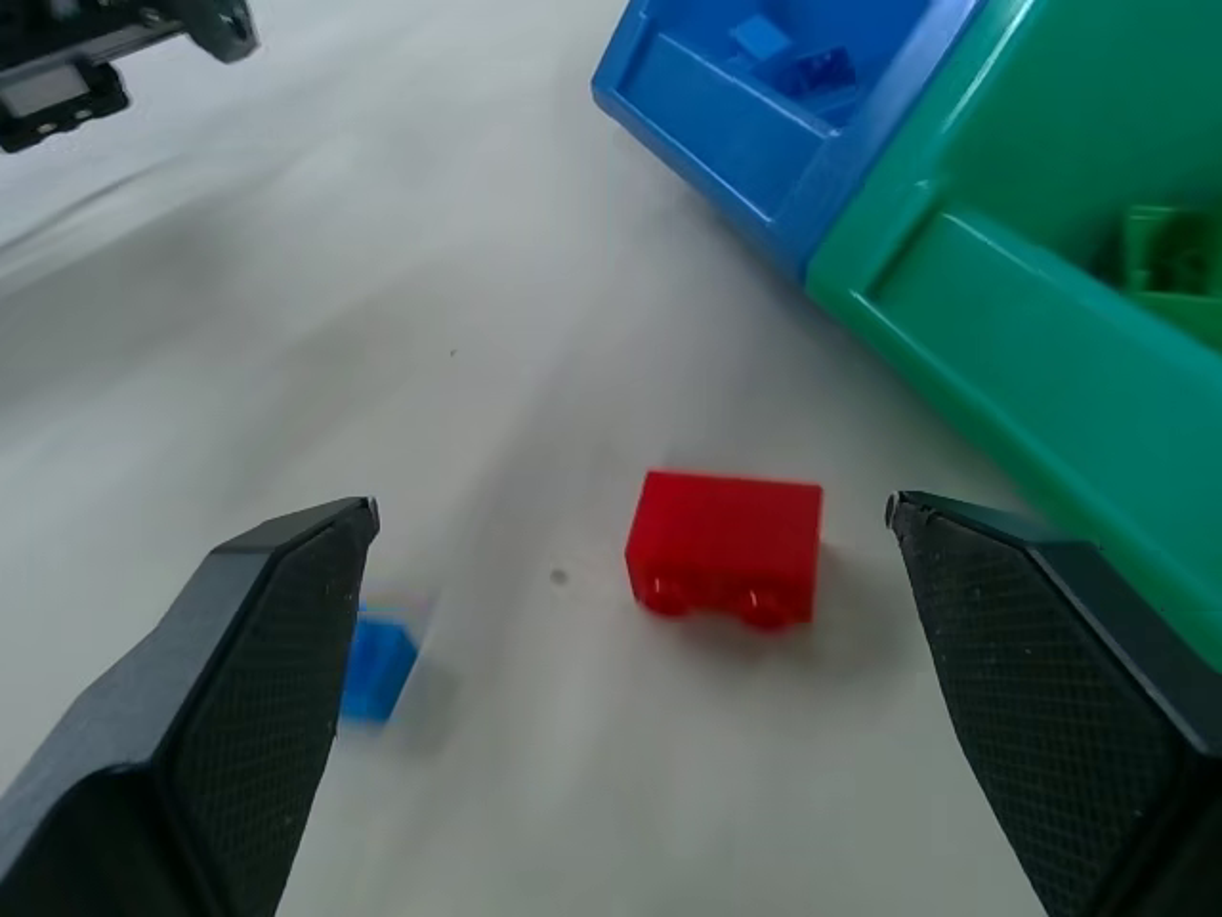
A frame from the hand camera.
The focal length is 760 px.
Ignoring the half of the frame that the small blue block at <379, 654> is missing from, which half remains to look at, left or right? Answer: left
If the frame were rotated by one half-turn, where would the red block at <728, 545> sit relative to the small blue block at <379, 654>, right or left? Answer: left
